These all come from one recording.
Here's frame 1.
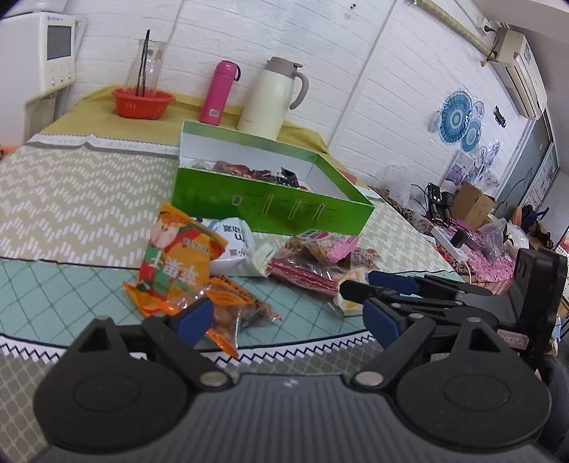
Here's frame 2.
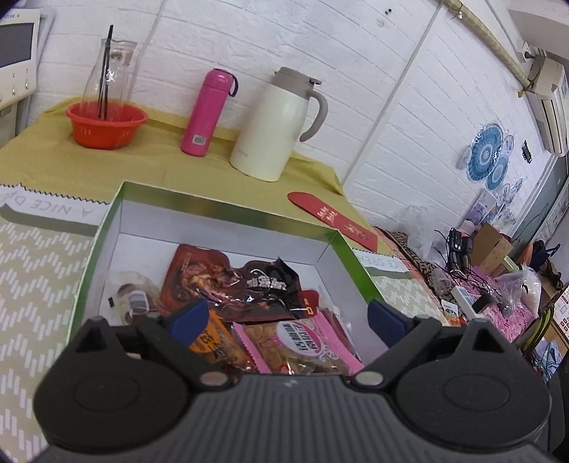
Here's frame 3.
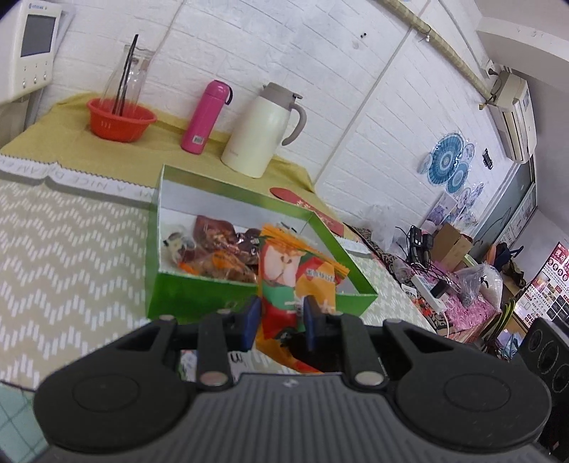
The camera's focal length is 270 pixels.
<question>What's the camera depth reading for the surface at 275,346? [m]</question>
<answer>0.138</answer>
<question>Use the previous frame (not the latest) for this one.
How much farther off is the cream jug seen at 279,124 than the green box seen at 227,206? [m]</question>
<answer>0.246</answer>
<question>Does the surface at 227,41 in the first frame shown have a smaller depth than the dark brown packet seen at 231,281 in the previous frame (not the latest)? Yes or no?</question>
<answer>No.</answer>
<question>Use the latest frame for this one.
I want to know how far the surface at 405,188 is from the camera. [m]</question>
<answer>1.210</answer>
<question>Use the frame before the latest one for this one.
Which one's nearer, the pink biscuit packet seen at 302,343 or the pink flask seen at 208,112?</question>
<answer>pink biscuit packet</answer>
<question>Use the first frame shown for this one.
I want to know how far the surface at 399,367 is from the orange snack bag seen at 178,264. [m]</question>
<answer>0.184</answer>
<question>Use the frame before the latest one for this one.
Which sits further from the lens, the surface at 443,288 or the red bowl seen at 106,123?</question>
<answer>surface at 443,288</answer>
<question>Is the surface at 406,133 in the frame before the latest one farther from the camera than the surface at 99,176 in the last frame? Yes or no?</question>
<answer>Yes.</answer>
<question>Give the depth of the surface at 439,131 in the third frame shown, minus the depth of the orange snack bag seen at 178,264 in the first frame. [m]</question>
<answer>0.866</answer>
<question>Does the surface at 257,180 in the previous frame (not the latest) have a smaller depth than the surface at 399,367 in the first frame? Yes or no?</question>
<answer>No.</answer>
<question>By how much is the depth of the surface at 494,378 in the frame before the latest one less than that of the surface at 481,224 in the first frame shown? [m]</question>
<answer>1.428</answer>
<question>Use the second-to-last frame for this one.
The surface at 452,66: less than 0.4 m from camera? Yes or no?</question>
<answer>No.</answer>
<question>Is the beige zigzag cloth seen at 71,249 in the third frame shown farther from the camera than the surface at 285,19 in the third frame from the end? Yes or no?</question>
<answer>No.</answer>
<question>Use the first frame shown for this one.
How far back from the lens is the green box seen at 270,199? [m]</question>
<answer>0.311</answer>
